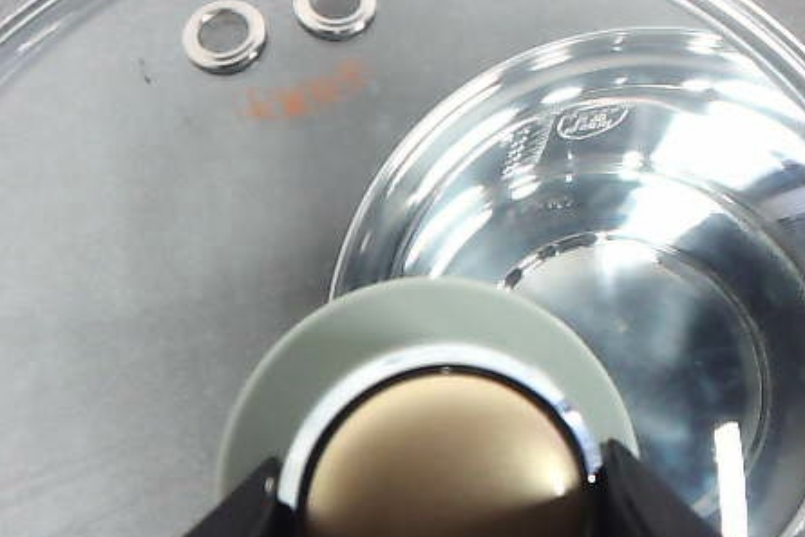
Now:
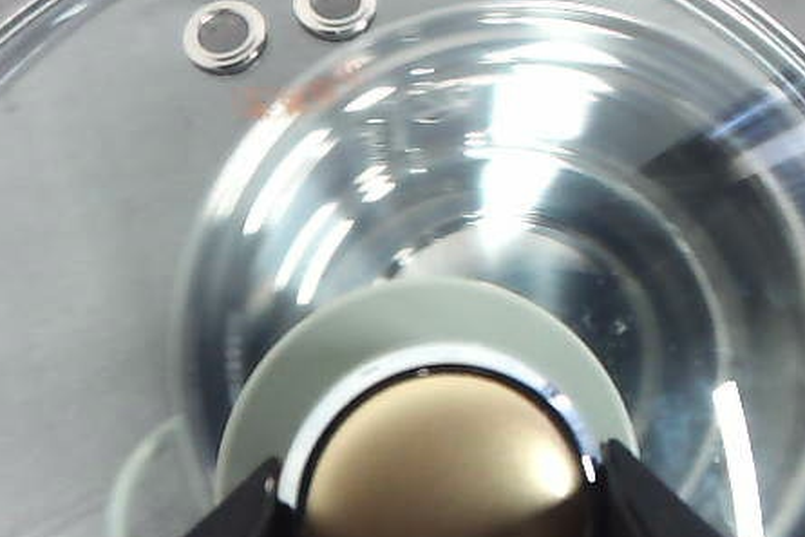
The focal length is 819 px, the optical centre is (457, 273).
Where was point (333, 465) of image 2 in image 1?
moved
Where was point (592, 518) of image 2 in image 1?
on the gripper
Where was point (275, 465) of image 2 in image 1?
on the gripper
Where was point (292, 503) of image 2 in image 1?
on the gripper
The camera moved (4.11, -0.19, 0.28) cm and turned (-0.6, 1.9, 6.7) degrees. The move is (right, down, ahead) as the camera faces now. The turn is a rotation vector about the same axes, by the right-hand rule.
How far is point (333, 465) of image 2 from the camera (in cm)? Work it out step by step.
Same point in image 1: it moved, so can't triangulate
Depth ≈ 10.8 cm
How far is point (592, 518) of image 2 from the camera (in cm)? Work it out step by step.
Same point in image 1: it moves with the camera, so can't triangulate
Depth ≈ 10.8 cm
